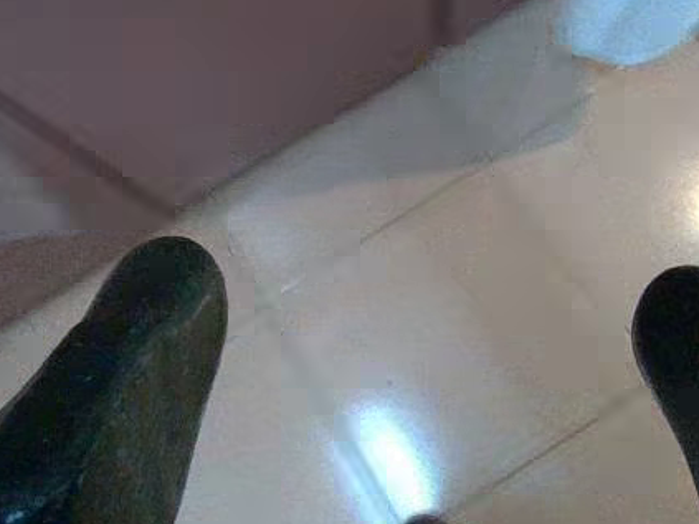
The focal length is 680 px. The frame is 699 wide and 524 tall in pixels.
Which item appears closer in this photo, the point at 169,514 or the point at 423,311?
the point at 169,514

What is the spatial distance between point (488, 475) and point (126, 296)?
0.67 metres

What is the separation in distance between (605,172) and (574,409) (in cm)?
26.2

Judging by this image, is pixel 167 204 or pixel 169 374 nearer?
pixel 169 374

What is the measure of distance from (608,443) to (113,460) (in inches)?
27.62

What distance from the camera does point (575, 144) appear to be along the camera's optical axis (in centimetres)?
74.1

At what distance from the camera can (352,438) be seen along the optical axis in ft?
2.36

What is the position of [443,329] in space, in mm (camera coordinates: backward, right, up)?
(-723, 102, -74)

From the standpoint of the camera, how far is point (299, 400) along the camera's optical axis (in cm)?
73.3

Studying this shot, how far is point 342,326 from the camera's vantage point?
0.74 metres

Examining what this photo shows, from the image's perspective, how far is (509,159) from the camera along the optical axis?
75.1 cm

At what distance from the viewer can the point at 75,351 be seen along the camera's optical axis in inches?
2.90

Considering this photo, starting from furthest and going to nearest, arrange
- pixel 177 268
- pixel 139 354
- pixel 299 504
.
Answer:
pixel 299 504
pixel 177 268
pixel 139 354

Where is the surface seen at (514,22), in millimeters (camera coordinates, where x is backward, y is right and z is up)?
(-781, 196, 285)

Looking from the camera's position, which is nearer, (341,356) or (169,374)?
(169,374)

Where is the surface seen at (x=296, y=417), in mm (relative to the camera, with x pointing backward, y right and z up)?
(-732, -57, -169)

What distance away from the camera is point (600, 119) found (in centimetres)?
73.9

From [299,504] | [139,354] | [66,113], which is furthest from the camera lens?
[299,504]

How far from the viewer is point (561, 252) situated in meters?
0.72

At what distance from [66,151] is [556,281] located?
1.611 feet

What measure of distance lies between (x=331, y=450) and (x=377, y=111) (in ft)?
1.28

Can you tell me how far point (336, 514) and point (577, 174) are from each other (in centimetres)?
45.4

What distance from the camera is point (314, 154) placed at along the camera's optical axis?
31.18 inches
